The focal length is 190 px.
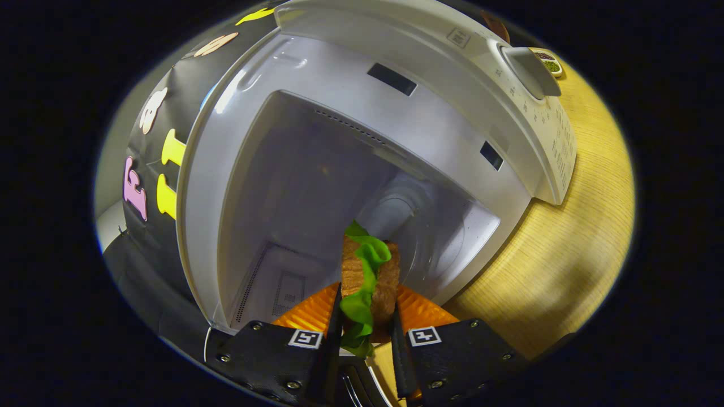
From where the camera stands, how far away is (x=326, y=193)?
0.359 meters

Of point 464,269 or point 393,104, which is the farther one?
point 464,269

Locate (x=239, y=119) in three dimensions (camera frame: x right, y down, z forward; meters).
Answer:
(-0.059, -0.047, 0.061)

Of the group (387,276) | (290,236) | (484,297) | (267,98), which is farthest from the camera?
(290,236)

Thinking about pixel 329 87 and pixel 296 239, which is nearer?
pixel 329 87

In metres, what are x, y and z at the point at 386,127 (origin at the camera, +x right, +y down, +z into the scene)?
(0.011, -0.044, 0.080)

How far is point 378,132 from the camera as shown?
8.1 cm

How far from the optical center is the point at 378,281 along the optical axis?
99 millimetres

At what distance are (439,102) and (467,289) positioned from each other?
19.4cm

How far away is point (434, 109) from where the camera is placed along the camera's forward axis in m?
0.076

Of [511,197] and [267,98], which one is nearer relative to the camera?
[267,98]

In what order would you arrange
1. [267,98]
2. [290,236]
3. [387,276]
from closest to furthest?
[267,98] < [387,276] < [290,236]

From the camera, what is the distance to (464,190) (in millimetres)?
106

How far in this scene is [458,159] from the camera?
0.092m

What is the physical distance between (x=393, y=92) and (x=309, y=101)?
0.132 feet

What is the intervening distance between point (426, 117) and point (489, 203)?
0.272 feet

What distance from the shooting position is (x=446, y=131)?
0.084 meters

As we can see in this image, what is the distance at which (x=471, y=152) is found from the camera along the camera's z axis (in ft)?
0.297

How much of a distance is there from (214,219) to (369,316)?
0.358ft

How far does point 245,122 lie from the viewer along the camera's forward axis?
6.3cm

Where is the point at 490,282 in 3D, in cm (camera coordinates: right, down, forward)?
(12.8, 8.6, 13.6)

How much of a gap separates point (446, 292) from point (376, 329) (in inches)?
3.79
